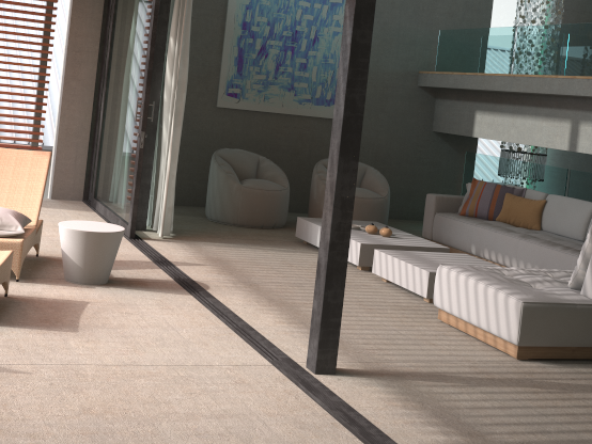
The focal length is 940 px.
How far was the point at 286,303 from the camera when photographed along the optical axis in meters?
6.79

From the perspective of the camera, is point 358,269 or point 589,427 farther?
point 358,269

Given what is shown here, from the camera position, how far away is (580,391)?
18.1ft

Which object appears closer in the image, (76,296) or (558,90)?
(76,296)

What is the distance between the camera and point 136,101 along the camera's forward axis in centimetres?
888

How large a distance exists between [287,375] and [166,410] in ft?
2.96

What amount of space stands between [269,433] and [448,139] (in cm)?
891

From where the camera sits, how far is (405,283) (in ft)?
25.0

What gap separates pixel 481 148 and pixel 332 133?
27.3ft

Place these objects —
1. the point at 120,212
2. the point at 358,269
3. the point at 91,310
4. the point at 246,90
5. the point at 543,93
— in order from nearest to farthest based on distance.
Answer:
the point at 91,310 → the point at 358,269 → the point at 120,212 → the point at 543,93 → the point at 246,90

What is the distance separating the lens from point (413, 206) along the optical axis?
12639 millimetres

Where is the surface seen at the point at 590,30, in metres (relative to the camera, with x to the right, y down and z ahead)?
(3.01, -1.96, 9.64)

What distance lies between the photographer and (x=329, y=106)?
11919 mm

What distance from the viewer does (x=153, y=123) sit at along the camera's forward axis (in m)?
9.06

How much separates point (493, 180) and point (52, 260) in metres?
6.55

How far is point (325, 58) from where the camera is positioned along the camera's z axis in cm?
1179

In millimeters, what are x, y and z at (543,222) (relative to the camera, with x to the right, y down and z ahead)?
(2464, -9, 9643)

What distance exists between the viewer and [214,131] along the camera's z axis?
11421 millimetres

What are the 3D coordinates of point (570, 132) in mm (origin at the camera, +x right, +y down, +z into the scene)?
(2877, -945, 10037)

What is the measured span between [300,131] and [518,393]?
6.95m

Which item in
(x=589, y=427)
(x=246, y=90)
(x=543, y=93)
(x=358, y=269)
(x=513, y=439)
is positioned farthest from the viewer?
(x=246, y=90)

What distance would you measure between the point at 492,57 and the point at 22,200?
624cm

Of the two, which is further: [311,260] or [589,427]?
[311,260]
